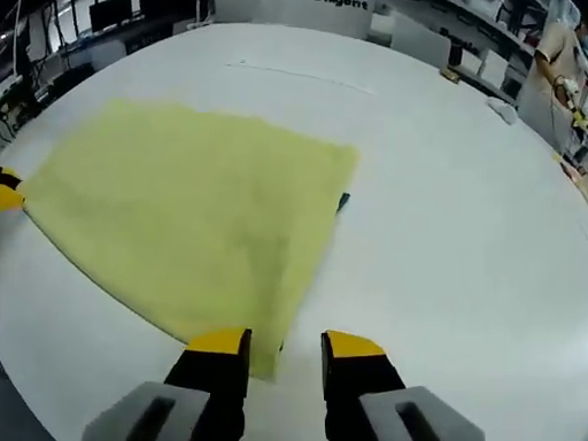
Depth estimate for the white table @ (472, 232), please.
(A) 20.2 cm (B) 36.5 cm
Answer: (A)
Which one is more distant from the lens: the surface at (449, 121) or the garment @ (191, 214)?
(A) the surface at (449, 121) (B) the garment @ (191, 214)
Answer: (A)
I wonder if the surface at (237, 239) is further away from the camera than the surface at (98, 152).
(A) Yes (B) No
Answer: (B)
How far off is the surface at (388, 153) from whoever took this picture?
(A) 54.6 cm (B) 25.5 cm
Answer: (B)
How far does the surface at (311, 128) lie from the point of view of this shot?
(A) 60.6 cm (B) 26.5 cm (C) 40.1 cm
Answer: (B)
